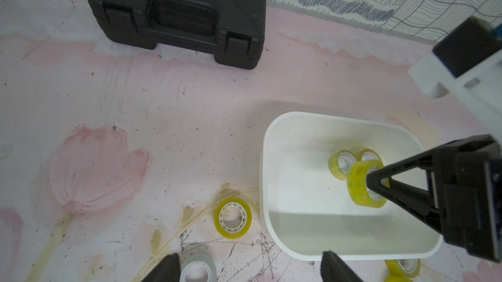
Camera view: the yellow roll located at (230, 232) left or right of the gripper?
Answer: left
Camera view: the black case located at (215, 23) left or right of the gripper?
Answer: left
